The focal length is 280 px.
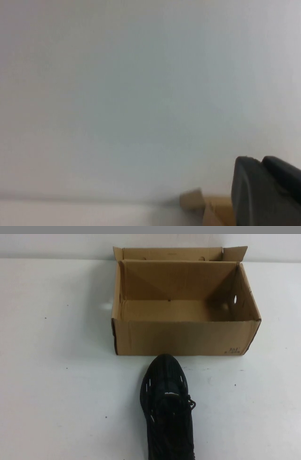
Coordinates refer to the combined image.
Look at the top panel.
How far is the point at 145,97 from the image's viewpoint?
2.037 feet

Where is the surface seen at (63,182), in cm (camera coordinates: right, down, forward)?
(-19.7, 14.4, 66.1)

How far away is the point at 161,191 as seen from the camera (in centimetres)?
69.8

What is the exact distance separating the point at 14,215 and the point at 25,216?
0.98 inches

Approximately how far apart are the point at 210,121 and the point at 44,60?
14.93 inches

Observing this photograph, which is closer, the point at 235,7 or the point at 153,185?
the point at 235,7

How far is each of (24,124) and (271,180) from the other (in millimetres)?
602

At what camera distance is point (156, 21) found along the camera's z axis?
0.579 metres

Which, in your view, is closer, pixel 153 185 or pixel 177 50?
pixel 177 50

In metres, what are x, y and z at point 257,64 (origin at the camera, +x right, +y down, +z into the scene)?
(0.238, -0.121, 0.628)

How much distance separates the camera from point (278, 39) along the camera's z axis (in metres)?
0.618

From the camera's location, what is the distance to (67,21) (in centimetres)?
56.0

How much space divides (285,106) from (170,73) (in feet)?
0.925

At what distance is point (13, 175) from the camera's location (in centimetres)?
64.3

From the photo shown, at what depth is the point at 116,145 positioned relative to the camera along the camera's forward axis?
647 millimetres

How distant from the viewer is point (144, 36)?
584 mm

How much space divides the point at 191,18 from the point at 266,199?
0.558 metres

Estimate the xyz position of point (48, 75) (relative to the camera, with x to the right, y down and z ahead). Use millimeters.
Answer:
(-205, -89, 585)

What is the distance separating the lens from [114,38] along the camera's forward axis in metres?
0.579

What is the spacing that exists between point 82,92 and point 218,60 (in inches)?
11.72
